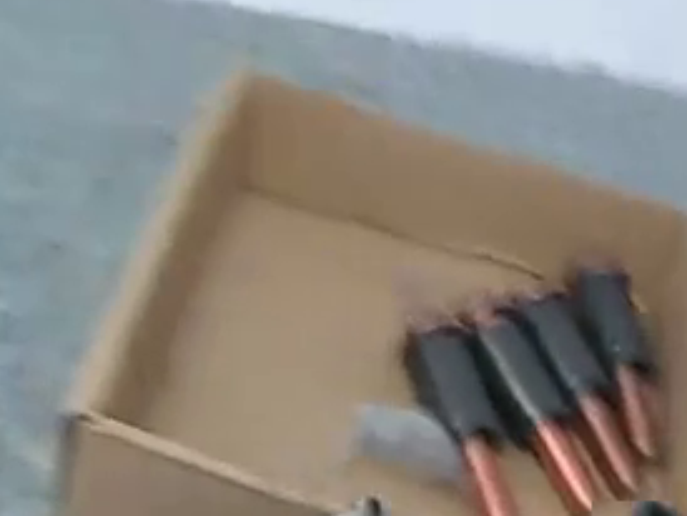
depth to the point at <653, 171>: 39.8 cm
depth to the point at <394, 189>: 33.6 cm
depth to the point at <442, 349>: 28.2 cm
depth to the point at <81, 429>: 20.6 cm
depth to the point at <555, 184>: 32.8 cm
